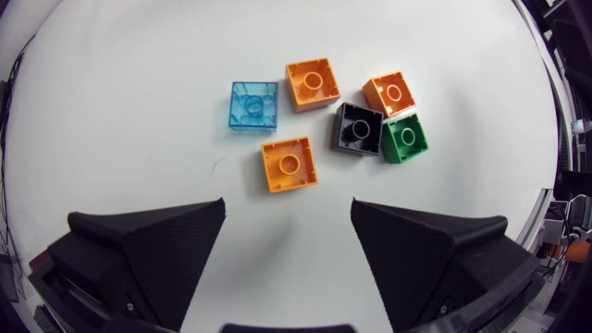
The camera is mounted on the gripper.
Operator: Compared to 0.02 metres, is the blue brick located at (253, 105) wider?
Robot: Yes.
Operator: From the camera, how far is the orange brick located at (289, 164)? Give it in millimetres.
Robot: 138 millimetres.
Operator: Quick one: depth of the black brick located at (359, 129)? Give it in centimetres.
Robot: 15 centimetres.
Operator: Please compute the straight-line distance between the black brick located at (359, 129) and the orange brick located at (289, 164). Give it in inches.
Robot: 2 inches.
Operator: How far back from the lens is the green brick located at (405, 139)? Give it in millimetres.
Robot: 147 millimetres.
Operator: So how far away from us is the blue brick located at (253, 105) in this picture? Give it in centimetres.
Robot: 14 centimetres.
